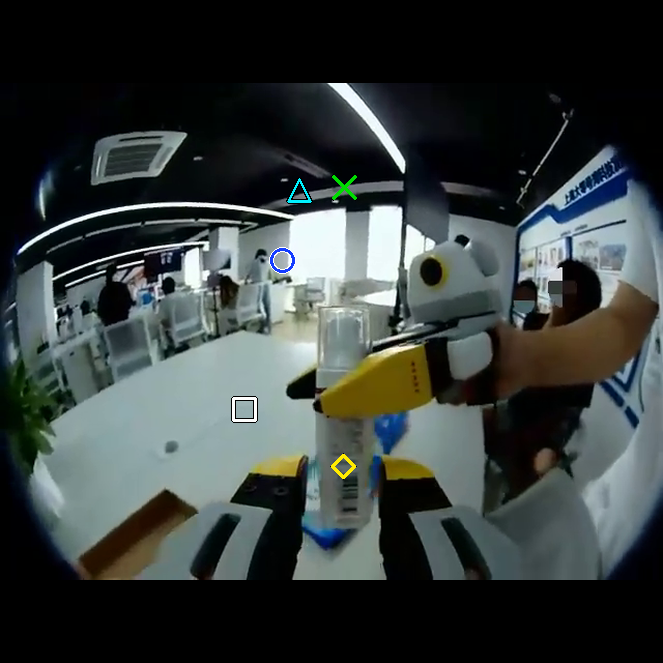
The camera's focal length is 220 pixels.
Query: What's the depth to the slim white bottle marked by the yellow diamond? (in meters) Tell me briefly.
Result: Somewhere near 0.1 metres.
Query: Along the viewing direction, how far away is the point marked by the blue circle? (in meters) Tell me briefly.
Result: Depth: 5.1 metres.
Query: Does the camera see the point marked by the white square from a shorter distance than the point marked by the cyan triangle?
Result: Yes
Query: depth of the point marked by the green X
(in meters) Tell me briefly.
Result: About 3.2 metres from the camera.
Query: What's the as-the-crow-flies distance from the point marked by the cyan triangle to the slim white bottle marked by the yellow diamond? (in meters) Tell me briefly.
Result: Just about 4.8 metres.
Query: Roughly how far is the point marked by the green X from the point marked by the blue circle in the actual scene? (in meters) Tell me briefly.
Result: Somewhere around 2.6 metres.
